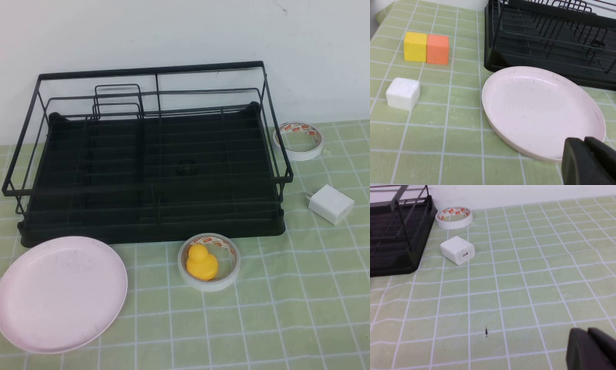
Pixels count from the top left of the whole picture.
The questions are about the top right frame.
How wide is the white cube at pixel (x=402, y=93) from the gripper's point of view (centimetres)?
About 4.3 cm, judging by the image.
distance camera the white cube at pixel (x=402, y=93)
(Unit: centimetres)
It's 30.8 cm away.
